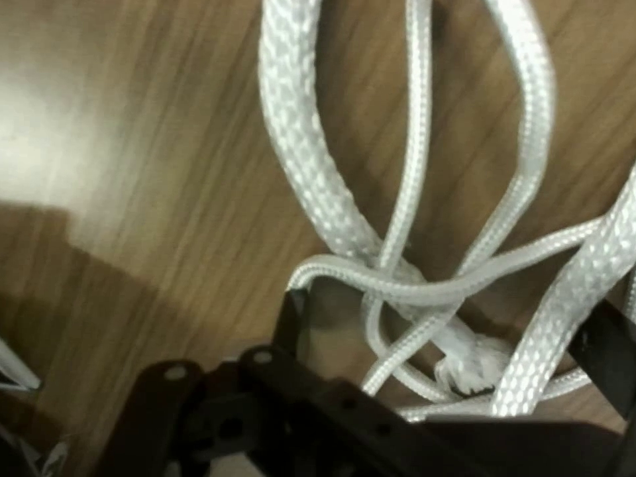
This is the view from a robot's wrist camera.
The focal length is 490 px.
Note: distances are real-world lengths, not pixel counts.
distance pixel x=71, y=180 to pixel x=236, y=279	2.2 inches
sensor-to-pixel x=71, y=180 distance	5.8 inches
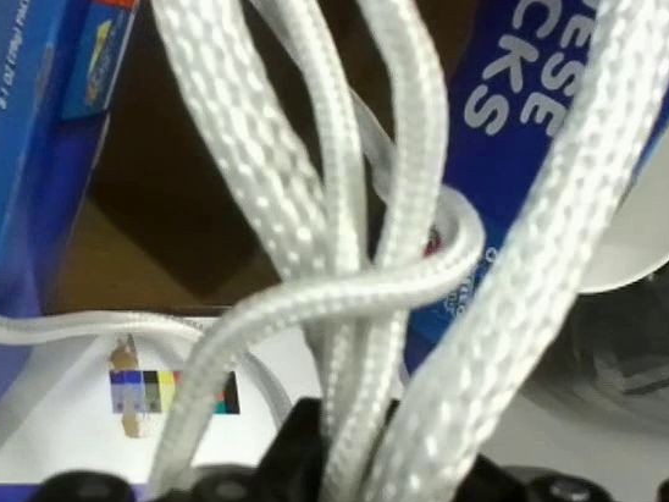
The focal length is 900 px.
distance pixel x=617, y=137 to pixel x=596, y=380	17.2 inches
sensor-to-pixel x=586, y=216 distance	5.5 inches
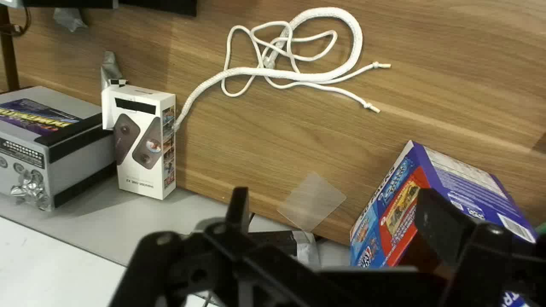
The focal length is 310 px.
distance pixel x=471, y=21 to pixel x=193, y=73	19.1 inches
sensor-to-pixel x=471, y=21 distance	18.7 inches
